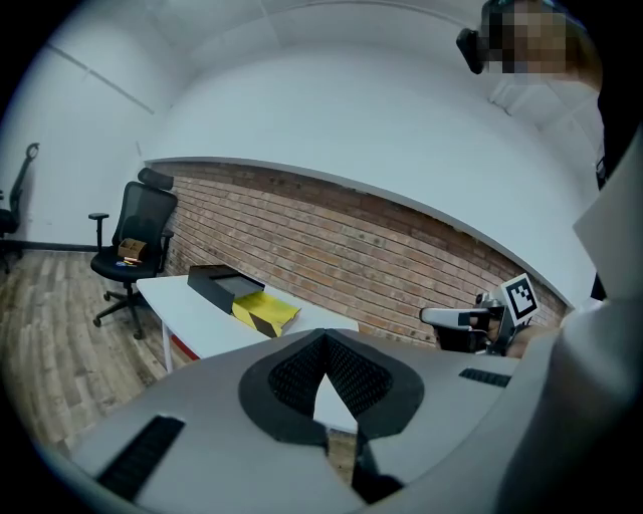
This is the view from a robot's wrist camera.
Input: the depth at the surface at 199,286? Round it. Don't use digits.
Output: Forty-seven centimetres
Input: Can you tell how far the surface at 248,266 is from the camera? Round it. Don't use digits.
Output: Ninety centimetres
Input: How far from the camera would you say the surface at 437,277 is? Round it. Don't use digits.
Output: Seventy-three centimetres
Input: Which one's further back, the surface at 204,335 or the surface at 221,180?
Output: The surface at 221,180
